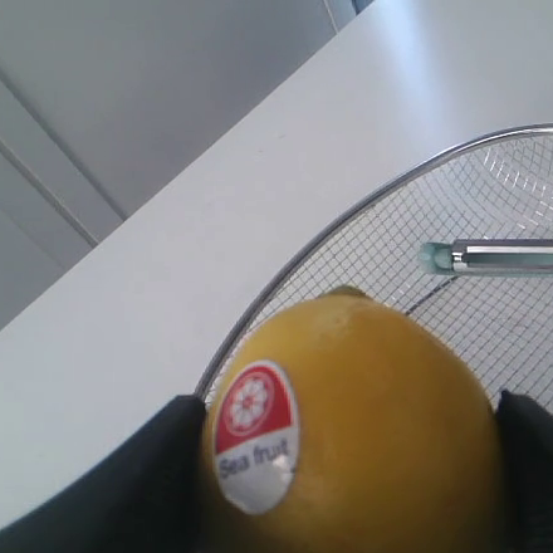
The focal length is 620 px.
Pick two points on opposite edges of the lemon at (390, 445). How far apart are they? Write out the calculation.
Physical size ≈ 4.9 cm
Opposite edges: (202, 445), (499, 445)
Size in the image = 499 − 202 = 297 px
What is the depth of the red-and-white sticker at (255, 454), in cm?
9.4
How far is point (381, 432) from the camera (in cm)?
9.1
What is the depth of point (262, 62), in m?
1.03
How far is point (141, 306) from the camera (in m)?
0.49
